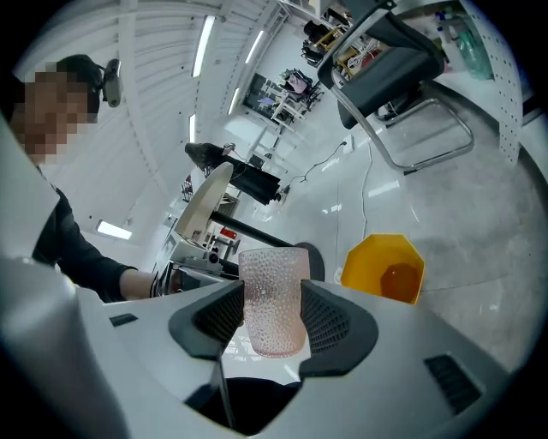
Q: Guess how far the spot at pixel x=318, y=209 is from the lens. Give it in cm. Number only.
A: 106
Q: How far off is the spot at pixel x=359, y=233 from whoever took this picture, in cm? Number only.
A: 63
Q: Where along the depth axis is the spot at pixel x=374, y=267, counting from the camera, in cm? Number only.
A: 39
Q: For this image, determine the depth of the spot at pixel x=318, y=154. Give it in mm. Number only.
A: 1480
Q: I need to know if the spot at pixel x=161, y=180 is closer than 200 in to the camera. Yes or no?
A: Yes
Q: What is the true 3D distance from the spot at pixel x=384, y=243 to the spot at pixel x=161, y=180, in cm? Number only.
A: 452
